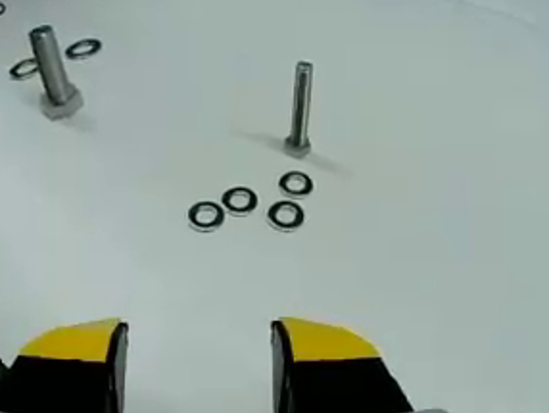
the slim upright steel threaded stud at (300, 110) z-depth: 22.9 centimeters
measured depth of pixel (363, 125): 27.3 centimeters
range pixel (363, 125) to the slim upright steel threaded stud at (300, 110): 6.4 centimeters
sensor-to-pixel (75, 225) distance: 20.6 centimeters
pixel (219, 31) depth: 35.6 centimeters
